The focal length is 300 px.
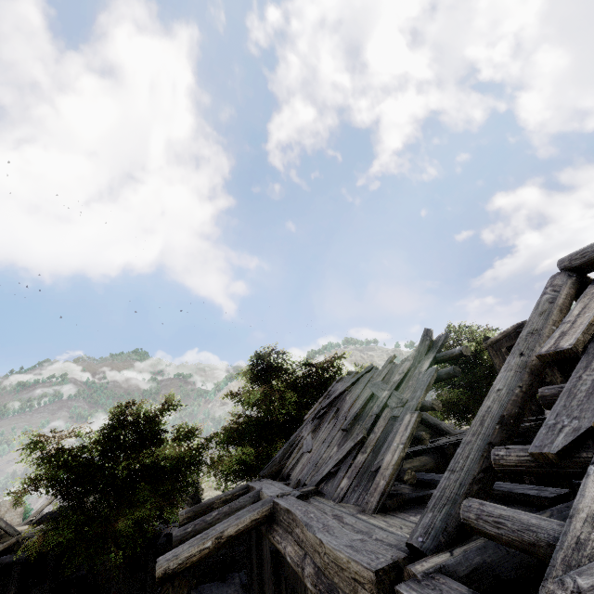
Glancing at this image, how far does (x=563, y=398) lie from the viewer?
257 centimetres

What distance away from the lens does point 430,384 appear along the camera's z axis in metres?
6.24

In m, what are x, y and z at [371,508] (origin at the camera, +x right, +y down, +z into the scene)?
(1.19, 3.37, 4.74)

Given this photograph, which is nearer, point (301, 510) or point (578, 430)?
point (578, 430)

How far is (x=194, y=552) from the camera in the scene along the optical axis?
18.9 ft

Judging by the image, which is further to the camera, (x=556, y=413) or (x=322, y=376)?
(x=322, y=376)

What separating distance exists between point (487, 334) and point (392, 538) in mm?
28155

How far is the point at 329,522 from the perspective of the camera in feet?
14.6

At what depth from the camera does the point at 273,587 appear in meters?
6.02

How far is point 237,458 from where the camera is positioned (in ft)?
47.2

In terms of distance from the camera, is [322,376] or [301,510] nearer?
[301,510]

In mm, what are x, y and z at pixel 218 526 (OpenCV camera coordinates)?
(-1623, 4752, 6145)

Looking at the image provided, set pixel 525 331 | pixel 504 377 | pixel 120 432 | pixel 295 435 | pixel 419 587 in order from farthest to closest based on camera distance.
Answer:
1. pixel 120 432
2. pixel 295 435
3. pixel 525 331
4. pixel 504 377
5. pixel 419 587

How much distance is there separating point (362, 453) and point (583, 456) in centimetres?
484

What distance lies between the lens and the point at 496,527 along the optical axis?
210cm

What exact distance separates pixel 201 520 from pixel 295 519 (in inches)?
167

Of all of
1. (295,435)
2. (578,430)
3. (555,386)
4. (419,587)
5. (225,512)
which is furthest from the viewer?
(295,435)

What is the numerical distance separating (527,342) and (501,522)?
3.03m

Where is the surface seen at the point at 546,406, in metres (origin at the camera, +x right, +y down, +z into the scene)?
(2.44, 1.08, 2.91)

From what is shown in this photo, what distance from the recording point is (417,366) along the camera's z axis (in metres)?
7.44

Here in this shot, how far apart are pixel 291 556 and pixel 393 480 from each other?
211 cm

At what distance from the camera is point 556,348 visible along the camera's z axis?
3.11m

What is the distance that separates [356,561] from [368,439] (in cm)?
368
